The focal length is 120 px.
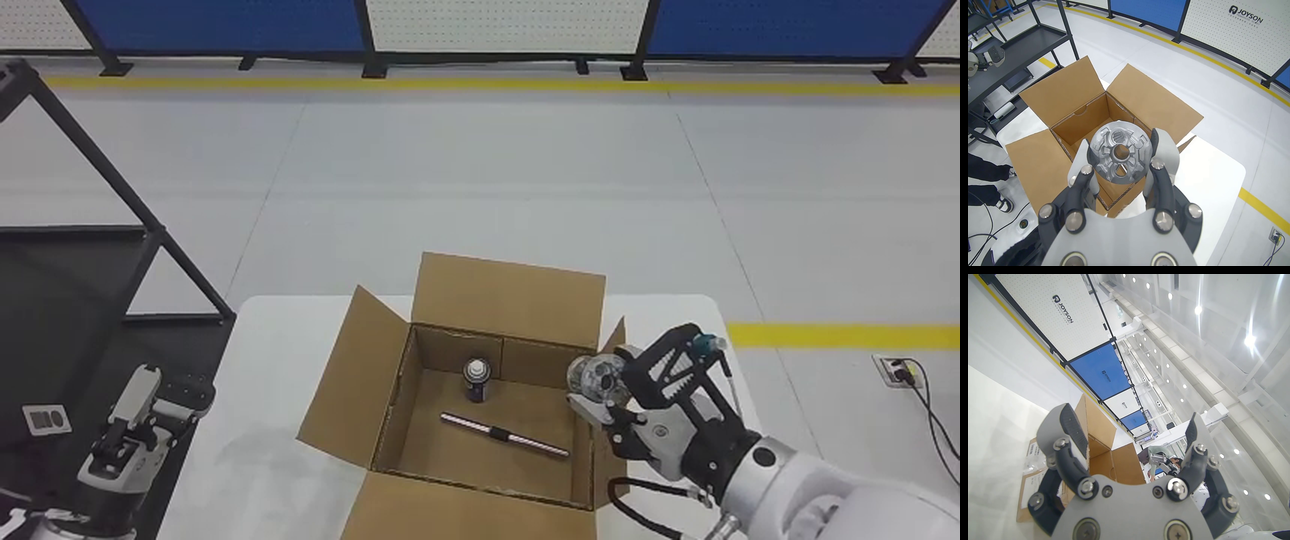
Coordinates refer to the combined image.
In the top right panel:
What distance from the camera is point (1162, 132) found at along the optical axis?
0.111 m

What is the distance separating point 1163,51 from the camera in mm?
1848

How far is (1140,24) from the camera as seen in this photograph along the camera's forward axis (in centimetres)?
220.9

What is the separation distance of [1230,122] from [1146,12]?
7.299ft

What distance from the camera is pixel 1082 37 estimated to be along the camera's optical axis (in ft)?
6.790

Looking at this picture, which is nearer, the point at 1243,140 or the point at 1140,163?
the point at 1140,163

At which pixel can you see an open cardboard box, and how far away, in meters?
(1076, 121), 0.442 meters

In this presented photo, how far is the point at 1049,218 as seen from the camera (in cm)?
6.6

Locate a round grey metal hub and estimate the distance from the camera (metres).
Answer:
(1119, 154), 0.114 metres

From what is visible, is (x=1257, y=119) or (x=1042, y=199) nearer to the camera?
(x=1042, y=199)

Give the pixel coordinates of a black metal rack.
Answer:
[1005, 50]

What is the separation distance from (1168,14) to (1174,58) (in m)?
0.754

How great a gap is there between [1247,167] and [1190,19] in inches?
81.10

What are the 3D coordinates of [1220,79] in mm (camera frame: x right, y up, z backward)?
(1299, 741, -1572)

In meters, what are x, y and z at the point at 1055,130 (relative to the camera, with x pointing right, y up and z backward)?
(-0.232, 0.007, -0.397)

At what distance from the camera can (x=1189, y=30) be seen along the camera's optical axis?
1718mm

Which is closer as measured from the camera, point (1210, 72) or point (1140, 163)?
point (1140, 163)

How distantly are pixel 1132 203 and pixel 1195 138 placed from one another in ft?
1.217

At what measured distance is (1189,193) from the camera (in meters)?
0.437

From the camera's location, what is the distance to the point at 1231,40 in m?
1.457
